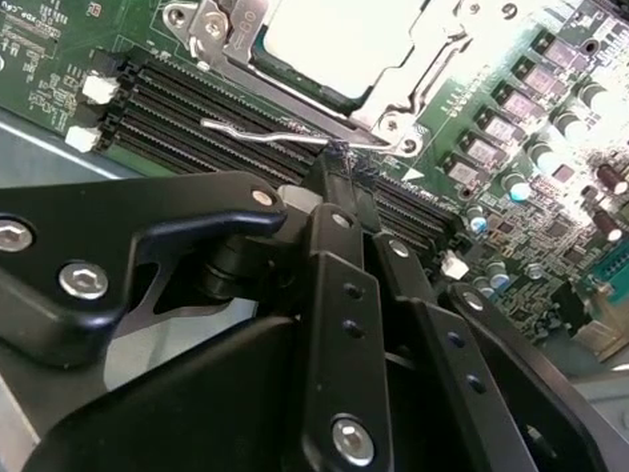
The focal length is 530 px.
Find the distance between the spot at pixel <111, 415> and the camera. Measure in cm. Answer in JSON.
=> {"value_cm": 6.0}
Taking the spot at pixel <368, 382> as the closer one, how much farther is the spot at pixel <36, 18> (cm)? Answer in JSON.
=> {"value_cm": 9.8}
Can you tell how far the spot at pixel <376, 119> is from the camera (cm)? Answer in JSON.
=> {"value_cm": 18.6}
What distance separates the spot at pixel <161, 303> from the camera (cm)? Answer in JSON.
=> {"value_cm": 10.1}
distance the spot at pixel <368, 382> and the spot at pixel <111, 415>
Measure in cm. Answer in JSON.
=> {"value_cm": 3.4}
Which is nearer to the camera, would you say: the spot at pixel <373, 242> or the spot at pixel <271, 416>? Answer in JSON.
=> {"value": "spot at pixel <271, 416>"}
Determine the distance from the spot at pixel <161, 303> to the spot at pixel <373, 242>. Measure in cm. Answer in JSON.
=> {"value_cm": 5.0}
If I drew a straight line from the spot at pixel <376, 119> to the spot at pixel <271, 416>, how long would it be (cm)? Answer in JSON.
=> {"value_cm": 13.5}
